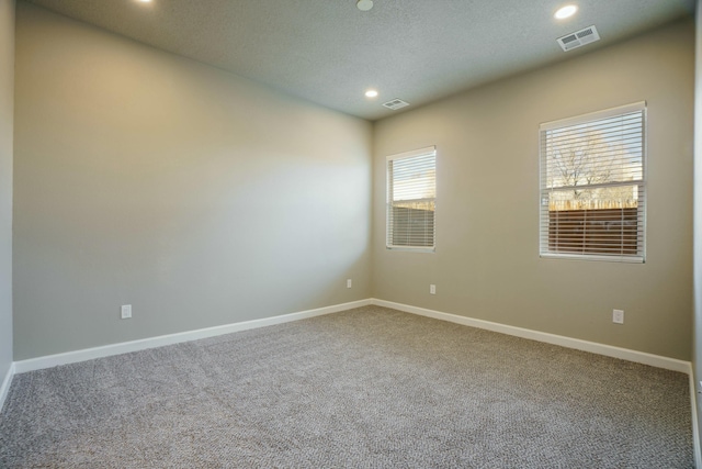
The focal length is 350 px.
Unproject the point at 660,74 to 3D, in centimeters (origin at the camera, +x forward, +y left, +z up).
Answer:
(290, -257, 133)

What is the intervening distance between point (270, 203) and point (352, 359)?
2100mm

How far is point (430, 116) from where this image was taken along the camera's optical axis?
462cm

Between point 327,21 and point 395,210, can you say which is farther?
point 395,210

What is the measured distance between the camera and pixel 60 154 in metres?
2.87

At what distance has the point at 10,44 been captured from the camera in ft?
8.14

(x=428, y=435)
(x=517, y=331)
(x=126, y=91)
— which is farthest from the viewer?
(x=517, y=331)

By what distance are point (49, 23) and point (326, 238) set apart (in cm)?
336

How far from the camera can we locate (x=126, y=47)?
318 cm

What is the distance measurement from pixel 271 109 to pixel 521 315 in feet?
12.1

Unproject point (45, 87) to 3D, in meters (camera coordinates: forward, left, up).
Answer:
(2.80, 2.45, 1.18)

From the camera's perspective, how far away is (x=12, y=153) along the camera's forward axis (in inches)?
104

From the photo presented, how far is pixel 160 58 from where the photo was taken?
3.38 m

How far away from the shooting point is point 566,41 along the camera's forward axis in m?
3.07

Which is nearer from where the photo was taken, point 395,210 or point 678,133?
point 678,133

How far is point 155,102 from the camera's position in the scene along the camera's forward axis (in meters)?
3.34

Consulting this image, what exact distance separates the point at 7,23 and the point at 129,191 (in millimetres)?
1361

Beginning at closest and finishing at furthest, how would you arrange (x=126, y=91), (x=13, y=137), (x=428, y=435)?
(x=428, y=435) → (x=13, y=137) → (x=126, y=91)

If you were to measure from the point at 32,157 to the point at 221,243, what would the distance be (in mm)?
1668

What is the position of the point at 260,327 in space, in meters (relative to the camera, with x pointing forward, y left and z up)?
(4.05, 1.05, -1.08)

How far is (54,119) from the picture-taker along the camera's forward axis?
2844mm

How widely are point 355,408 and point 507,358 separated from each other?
162cm

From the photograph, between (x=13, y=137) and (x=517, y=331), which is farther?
(x=517, y=331)
